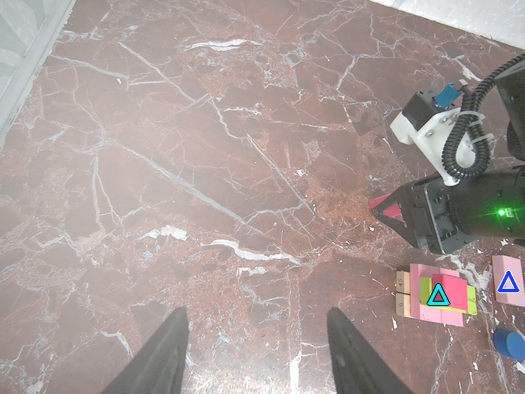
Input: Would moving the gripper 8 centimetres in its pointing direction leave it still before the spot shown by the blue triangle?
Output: yes
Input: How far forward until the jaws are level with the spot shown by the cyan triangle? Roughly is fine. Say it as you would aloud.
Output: eleven centimetres
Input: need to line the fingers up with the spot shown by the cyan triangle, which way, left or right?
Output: right
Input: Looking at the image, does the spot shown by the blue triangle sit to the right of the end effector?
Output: yes
